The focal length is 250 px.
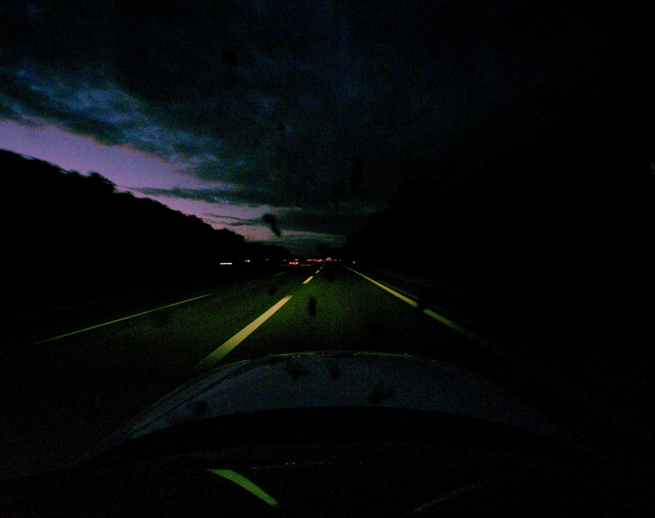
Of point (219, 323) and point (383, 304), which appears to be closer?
point (219, 323)

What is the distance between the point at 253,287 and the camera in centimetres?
1366

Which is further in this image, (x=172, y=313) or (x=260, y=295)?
(x=260, y=295)

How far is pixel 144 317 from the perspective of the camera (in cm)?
681

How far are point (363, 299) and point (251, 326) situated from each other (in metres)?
4.55

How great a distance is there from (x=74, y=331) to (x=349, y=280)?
537 inches

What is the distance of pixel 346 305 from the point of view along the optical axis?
8.14 metres

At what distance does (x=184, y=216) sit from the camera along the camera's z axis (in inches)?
2598

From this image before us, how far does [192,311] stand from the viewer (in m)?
7.49

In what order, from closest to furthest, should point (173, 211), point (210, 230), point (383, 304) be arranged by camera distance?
point (383, 304) → point (173, 211) → point (210, 230)

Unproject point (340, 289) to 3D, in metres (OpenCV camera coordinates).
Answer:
(0.40, 1.59, 12.34)

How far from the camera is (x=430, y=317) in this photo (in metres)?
6.33

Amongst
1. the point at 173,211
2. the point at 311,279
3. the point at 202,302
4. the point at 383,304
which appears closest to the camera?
the point at 383,304

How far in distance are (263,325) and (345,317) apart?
6.84 feet

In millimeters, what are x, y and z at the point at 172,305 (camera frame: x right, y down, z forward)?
(-5635, 1686, 8648)

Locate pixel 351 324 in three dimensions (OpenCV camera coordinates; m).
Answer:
(0.45, 1.54, 5.77)

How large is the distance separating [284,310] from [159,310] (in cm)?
406

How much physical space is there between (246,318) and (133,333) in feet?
7.72

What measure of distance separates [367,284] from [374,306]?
646 centimetres

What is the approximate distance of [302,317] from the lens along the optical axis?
6505 mm

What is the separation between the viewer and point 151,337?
16.6 feet

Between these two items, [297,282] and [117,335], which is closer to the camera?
[117,335]

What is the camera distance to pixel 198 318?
663 centimetres
